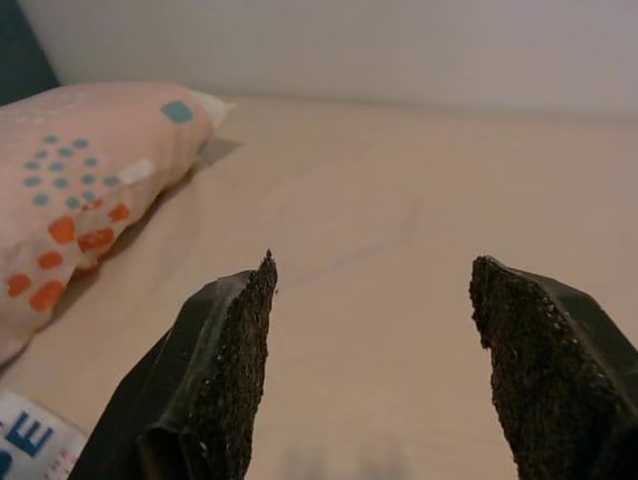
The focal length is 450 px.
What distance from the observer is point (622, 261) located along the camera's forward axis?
0.516m

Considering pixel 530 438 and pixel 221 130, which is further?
pixel 221 130

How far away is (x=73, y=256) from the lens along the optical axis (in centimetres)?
53.5

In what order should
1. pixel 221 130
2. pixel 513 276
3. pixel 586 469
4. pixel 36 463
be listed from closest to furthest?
pixel 586 469 < pixel 513 276 < pixel 36 463 < pixel 221 130

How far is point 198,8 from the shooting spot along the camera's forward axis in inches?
34.35

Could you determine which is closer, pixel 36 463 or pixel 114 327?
pixel 36 463

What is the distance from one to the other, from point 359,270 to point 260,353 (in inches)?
18.23

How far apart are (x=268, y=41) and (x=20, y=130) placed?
1.568 ft

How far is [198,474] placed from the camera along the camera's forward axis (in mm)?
63

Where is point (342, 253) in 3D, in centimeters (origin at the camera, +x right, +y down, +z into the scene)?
(2.9, 1.8, 57.9)

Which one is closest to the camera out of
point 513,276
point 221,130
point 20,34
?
point 513,276

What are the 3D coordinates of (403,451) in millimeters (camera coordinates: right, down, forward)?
(72, 181, 385)

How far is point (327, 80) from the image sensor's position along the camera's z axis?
0.883 metres

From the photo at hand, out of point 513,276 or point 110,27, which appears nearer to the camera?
point 513,276

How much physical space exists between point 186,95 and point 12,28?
60.8cm

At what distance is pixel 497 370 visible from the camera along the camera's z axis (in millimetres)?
94

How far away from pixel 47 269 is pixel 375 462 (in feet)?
1.342

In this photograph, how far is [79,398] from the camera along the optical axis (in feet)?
1.510

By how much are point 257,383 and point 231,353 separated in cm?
2.0

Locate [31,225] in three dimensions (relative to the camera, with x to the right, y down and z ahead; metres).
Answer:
(-0.314, -0.016, 0.501)

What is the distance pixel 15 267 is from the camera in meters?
0.487

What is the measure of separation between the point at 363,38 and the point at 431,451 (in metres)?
0.695

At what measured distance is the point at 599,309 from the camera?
0.241 feet
